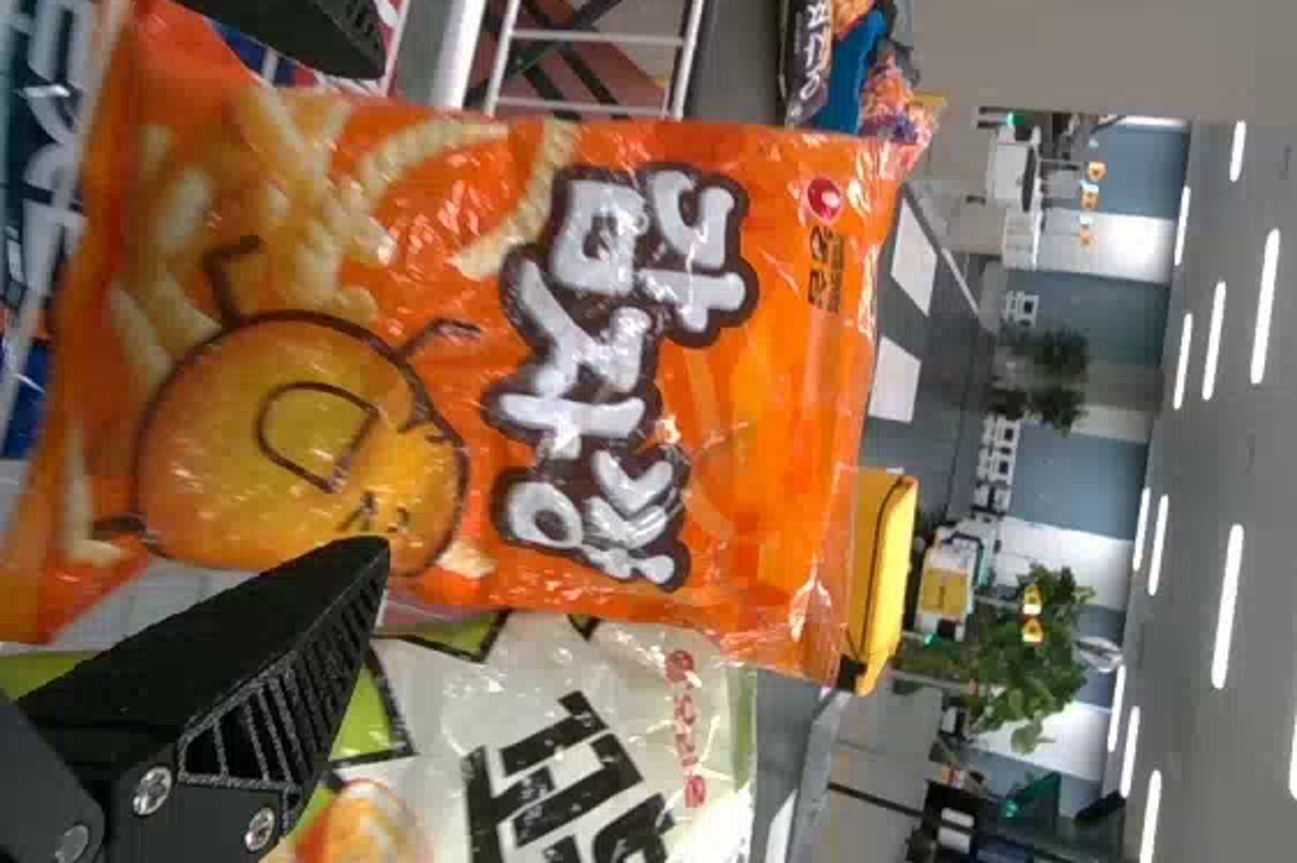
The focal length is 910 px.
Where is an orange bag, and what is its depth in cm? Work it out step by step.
Pixel: (550, 354)
Opposite edges: (59, 314), (852, 471)
Span in pixels = √((852 - 59)² + (471 - 314)²) = 808 px
Real span ≈ 19.6 cm
Distance from the camera = focal length × real span / span in pixels = 910 × 19.6 / 808 = 22.1 cm
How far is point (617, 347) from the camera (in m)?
0.23
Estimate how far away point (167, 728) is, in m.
0.10
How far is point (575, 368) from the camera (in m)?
0.23
